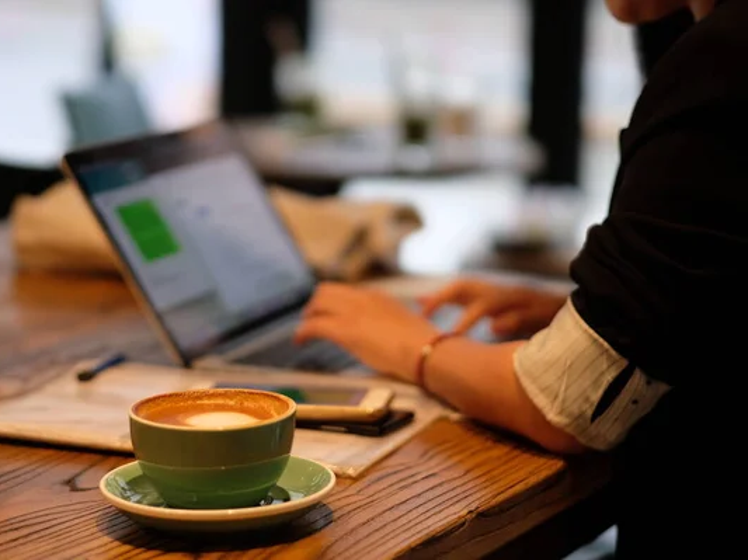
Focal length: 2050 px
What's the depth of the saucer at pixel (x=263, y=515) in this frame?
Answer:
1274 millimetres from the camera.
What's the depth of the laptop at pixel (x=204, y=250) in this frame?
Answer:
1797 millimetres from the camera.
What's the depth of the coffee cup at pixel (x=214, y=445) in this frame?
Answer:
1270 millimetres from the camera.
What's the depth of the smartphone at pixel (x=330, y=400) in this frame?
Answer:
1541 millimetres from the camera.
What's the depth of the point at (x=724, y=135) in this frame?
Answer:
1444 millimetres from the camera.
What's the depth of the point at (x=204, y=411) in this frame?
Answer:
1321 millimetres from the camera.
